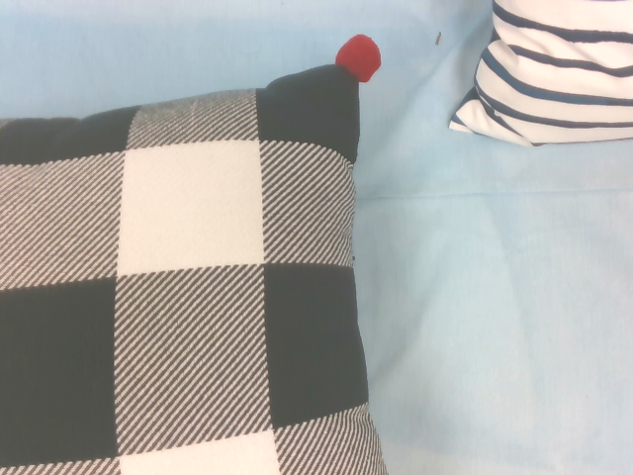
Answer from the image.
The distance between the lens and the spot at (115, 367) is 8.1 inches.
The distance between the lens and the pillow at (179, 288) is 8.2 inches.
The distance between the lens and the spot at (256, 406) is 8.1 inches.
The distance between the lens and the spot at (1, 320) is 8.2 inches.
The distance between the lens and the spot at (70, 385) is 8.1 inches.
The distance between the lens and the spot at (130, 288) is 8.2 inches.
